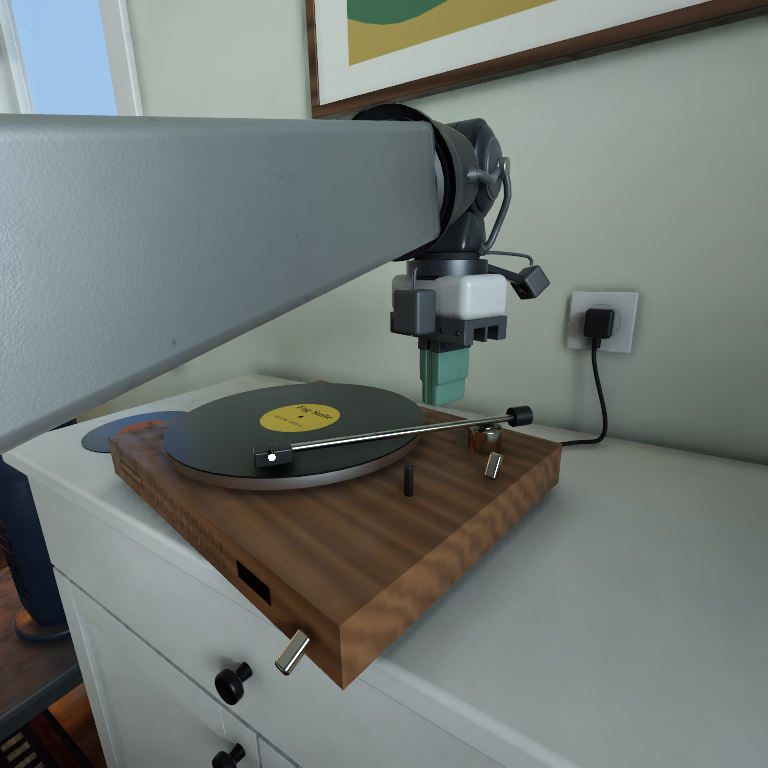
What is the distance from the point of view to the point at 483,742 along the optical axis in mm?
253

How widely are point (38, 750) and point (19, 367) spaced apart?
1445mm

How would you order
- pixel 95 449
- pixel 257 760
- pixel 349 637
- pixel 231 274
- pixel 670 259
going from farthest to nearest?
pixel 95 449 > pixel 670 259 > pixel 257 760 > pixel 349 637 > pixel 231 274

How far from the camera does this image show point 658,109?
521 mm

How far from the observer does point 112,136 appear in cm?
10.3

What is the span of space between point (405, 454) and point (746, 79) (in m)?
0.56

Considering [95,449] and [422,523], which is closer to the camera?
[422,523]

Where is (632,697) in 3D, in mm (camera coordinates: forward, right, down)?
(261, 152, 191)

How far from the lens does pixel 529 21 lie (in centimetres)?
55.3

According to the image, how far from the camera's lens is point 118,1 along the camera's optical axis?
96.3cm

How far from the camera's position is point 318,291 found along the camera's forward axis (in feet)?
0.58

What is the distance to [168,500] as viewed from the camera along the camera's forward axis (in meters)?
0.41

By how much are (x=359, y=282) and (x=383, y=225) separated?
0.62 metres

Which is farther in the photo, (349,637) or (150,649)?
(150,649)

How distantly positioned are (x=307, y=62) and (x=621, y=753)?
977mm

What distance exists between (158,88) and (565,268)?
39.72 inches

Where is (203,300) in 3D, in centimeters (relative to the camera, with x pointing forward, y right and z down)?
(13.0, -5.5, -2.5)

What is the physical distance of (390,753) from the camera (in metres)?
0.34

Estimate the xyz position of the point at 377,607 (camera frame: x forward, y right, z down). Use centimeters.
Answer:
(26.8, -0.4, 14.0)

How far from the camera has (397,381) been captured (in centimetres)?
82.7

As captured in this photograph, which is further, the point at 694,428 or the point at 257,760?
the point at 694,428

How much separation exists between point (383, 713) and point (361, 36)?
87.6 cm

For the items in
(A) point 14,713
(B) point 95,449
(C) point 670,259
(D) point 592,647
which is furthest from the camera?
(A) point 14,713
